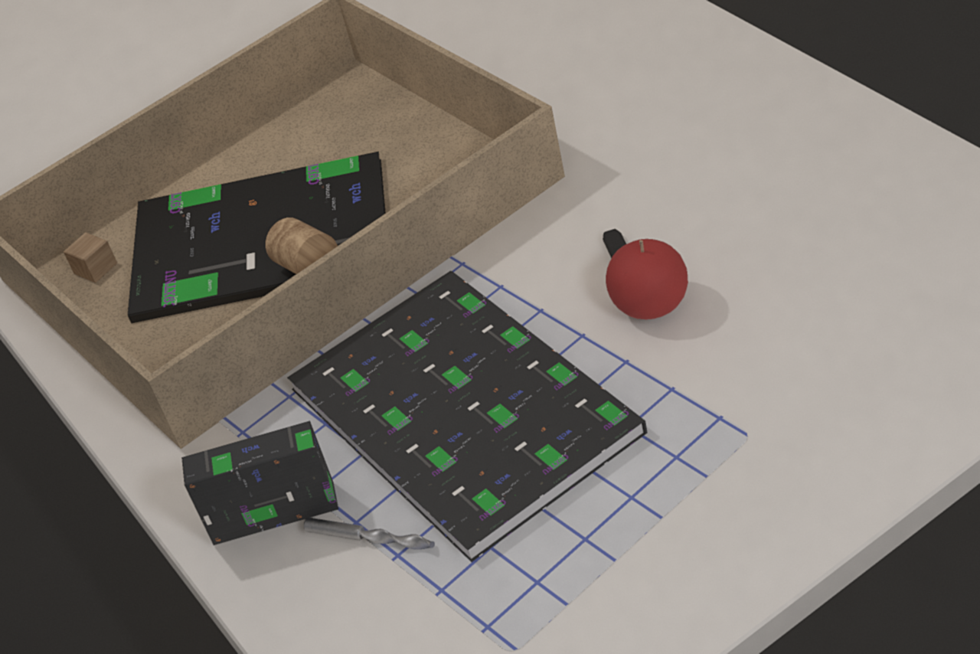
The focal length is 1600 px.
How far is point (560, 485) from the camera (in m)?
1.11
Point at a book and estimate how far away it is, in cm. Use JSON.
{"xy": [233, 230], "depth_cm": 137.4}
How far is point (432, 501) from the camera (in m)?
1.11
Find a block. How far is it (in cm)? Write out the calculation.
Location: (90, 257)
Opposite edges: (73, 272), (107, 242)
Size in the image = √((107 - 73)² + (272 - 242)²) = 45 px
True size ≈ 4.0 cm
Depth = focal length × true size / size in the image = 1600 × 4.0 / 45 = 142.2 cm
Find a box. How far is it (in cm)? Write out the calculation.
Location: (259, 482)
Opposite edges: (193, 502), (326, 464)
Size in the image = √((326 - 193)² + (502 - 464)²) = 138 px
True size ≈ 9.5 cm
Depth = focal length × true size / size in the image = 1600 × 9.5 / 138 = 110.1 cm
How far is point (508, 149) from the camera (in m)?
1.30
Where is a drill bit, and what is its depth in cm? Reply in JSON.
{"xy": [367, 534], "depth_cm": 111.2}
